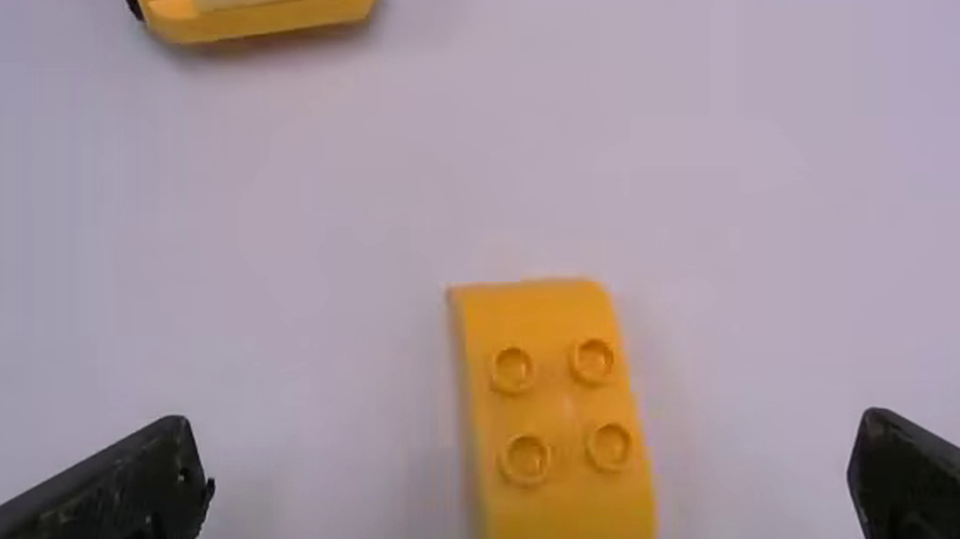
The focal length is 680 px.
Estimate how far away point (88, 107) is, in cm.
15.7
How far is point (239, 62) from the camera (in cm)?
17.1
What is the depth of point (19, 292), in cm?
13.6
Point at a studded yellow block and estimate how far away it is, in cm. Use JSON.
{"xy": [560, 472], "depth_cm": 11.9}
